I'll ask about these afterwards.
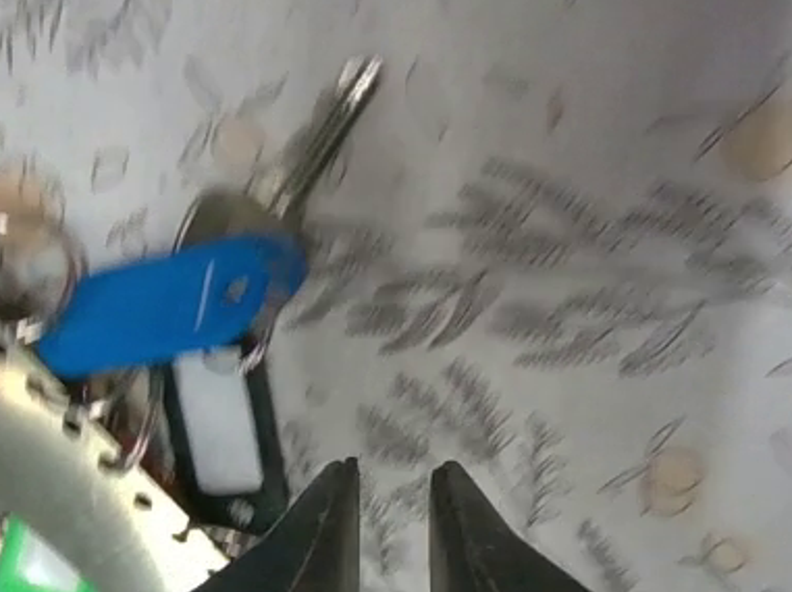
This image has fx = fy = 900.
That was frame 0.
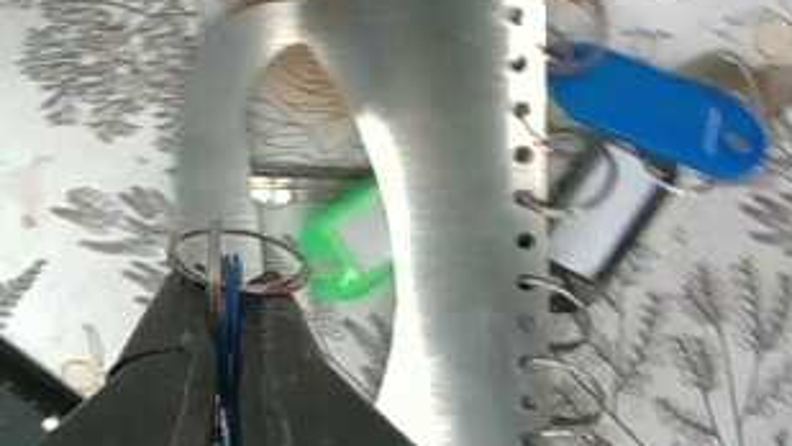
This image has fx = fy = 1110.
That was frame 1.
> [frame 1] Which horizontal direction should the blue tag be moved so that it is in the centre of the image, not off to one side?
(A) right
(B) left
B
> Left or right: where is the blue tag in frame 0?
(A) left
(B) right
A
